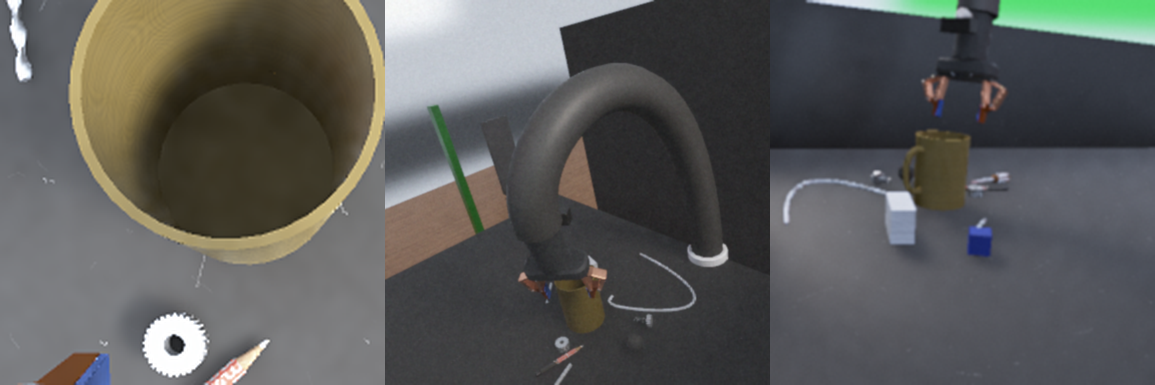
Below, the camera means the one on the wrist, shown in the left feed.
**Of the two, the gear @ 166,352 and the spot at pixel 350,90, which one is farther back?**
The gear @ 166,352

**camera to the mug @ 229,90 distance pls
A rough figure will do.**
27 centimeters

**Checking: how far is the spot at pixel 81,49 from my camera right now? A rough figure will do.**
17 centimeters

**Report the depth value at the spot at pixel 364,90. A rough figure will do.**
17 centimeters

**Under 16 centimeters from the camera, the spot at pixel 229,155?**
No

